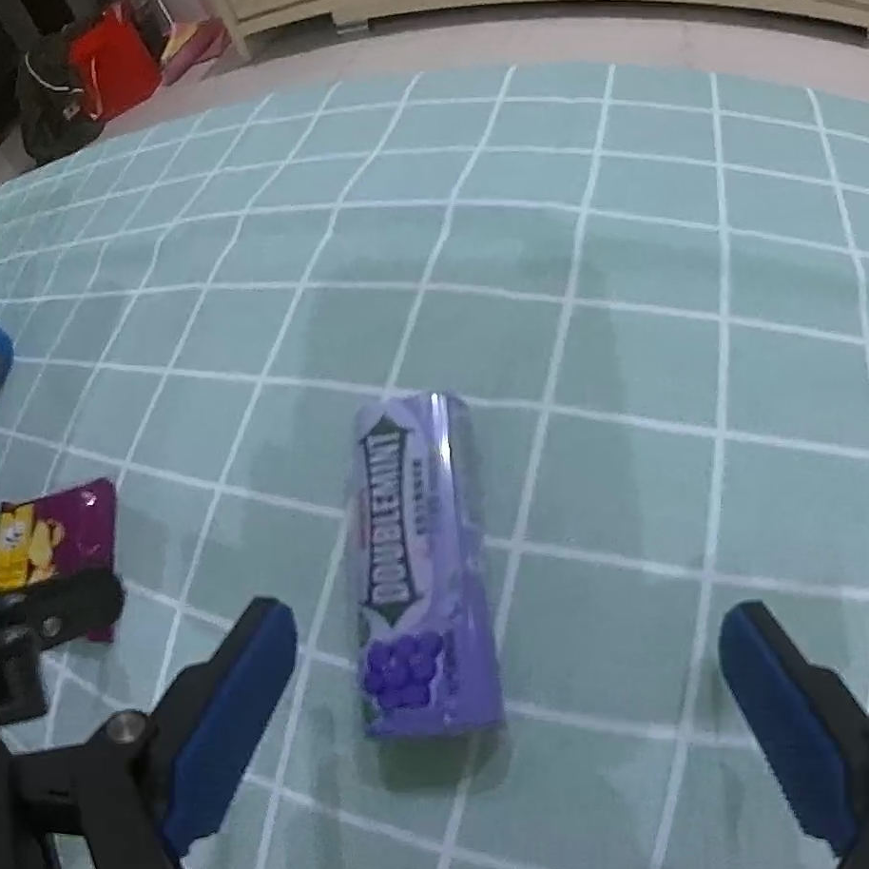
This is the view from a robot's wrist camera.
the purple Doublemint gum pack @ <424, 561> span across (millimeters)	30
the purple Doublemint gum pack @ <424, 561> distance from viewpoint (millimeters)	126
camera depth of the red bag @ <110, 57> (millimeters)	1157
